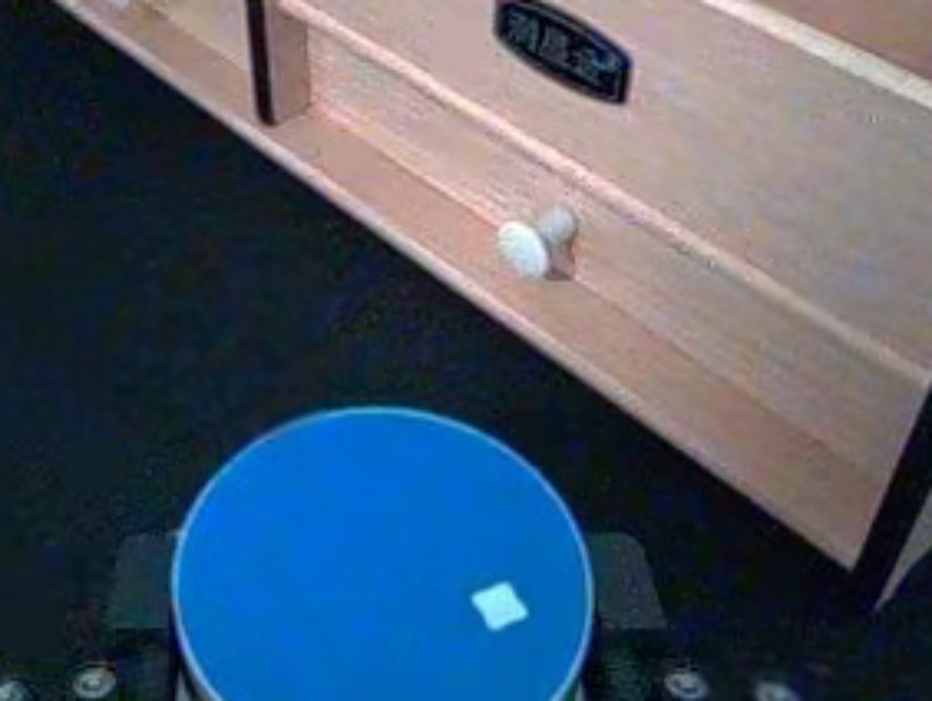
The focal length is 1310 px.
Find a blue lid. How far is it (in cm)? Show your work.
Location: (381, 580)
Edge pixels: (176, 595), (589, 595)
Apparent span = 589 − 176 = 413 px
Physical span ≈ 4.5 cm
Depth = focal length × physical span ÷ apparent span = 1310 × 4.5 ÷ 413 = 14.3 cm
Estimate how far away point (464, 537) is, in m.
0.145
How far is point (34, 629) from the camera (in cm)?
22.7
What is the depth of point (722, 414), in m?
0.242
